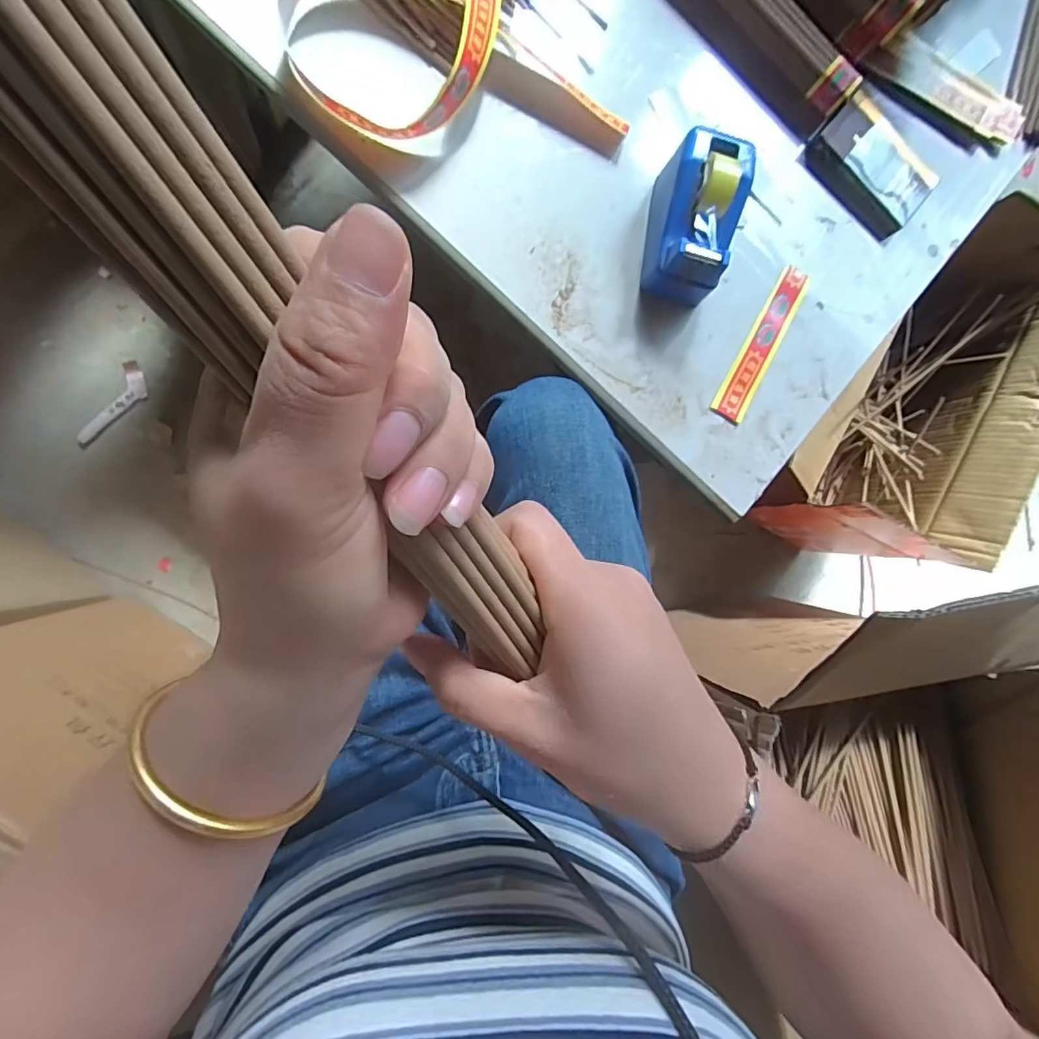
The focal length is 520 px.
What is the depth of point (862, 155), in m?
0.413
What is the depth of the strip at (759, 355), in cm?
41.4
